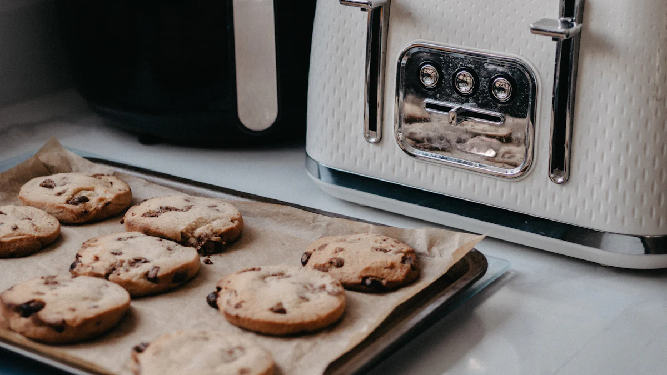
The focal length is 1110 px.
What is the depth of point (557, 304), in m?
0.67
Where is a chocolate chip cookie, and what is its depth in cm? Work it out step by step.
Pixel: (279, 299)
Endpoints: (207, 298), (344, 301)
Span in pixels = sqrt((344 - 207)^2 + (301 - 298)^2) = 137 px
Actual span ≈ 7.8 cm
Depth = focal length * actual span / span in pixels = 1110 * 7.8 / 137 = 63.2 cm
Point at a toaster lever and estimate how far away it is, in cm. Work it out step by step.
Pixel: (556, 28)
Endpoints: (530, 27), (581, 29)
Span in pixels = sqrt((581 - 530)^2 + (29 - 27)^2) = 51 px
Actual span ≈ 2.9 cm
Depth = focal length * actual span / span in pixels = 1110 * 2.9 / 51 = 63.1 cm
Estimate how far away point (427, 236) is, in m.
0.70
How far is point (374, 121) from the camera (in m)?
0.73
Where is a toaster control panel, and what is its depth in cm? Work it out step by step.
Pixel: (466, 109)
Endpoints: (397, 75), (532, 141)
Span in pixels = sqrt((532 - 397)^2 + (141 - 75)^2) = 150 px
Actual span ≈ 9.5 cm
Depth = focal length * actual span / span in pixels = 1110 * 9.5 / 150 = 70.3 cm
